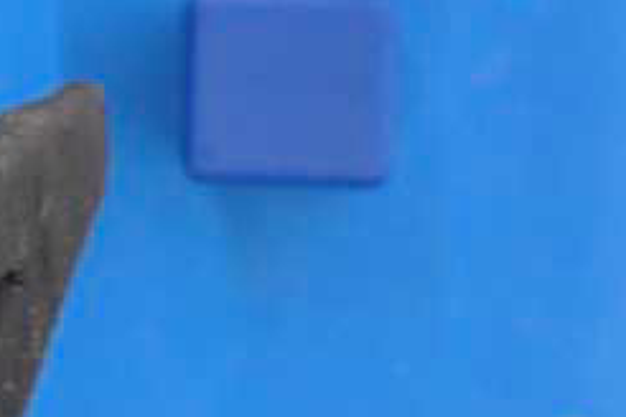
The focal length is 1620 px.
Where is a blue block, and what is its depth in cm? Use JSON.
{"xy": [288, 85], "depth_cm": 29.8}
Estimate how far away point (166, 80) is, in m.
0.341
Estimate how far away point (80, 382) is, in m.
0.341
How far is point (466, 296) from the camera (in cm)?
34.4
